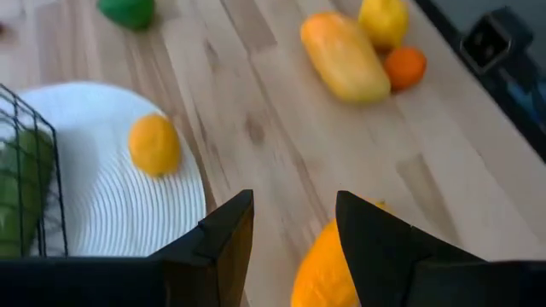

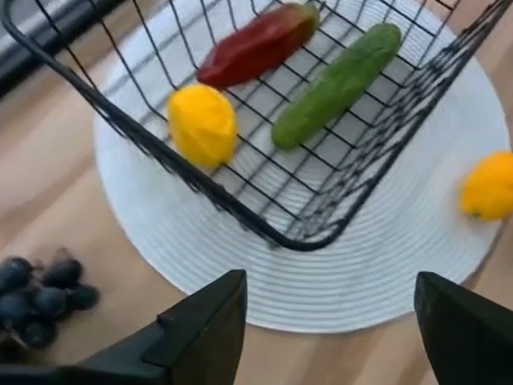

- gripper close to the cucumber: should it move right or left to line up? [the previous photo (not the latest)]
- Left.
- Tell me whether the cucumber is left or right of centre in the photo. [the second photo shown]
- Right.
